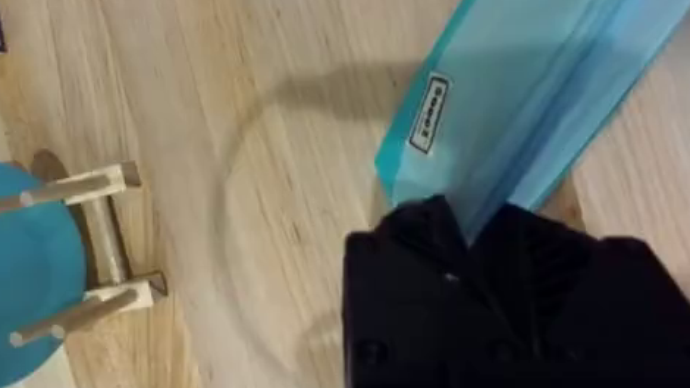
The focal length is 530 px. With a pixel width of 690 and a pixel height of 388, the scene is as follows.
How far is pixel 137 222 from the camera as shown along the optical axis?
319mm

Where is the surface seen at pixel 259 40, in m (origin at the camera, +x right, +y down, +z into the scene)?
(-0.047, -0.084, 0.288)

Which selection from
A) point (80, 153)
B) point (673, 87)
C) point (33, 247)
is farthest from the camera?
point (80, 153)

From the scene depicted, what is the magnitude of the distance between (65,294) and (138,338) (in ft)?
0.172

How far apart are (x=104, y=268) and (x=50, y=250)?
0.033 m

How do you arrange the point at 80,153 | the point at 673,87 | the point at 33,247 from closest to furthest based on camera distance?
1. the point at 673,87
2. the point at 33,247
3. the point at 80,153

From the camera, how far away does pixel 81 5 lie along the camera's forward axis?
1.012ft

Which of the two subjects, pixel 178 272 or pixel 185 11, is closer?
pixel 185 11

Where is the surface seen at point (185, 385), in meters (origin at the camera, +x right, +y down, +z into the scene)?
(-0.097, 0.116, 0.327)

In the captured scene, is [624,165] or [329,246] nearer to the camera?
[624,165]

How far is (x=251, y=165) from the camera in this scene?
29.9cm

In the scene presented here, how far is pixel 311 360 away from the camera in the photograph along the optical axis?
0.307 meters

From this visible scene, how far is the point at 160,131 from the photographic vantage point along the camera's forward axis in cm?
30.8

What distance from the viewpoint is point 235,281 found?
0.311 meters

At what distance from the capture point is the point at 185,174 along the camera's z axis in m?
0.308

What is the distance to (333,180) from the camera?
0.290 m

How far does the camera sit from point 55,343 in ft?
0.959

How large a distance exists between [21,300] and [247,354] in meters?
0.124

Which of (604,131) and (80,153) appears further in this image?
(80,153)

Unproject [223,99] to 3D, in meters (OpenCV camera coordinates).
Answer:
(-0.068, -0.053, 0.297)

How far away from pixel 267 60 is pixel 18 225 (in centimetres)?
16.0

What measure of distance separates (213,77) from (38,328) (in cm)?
15.7
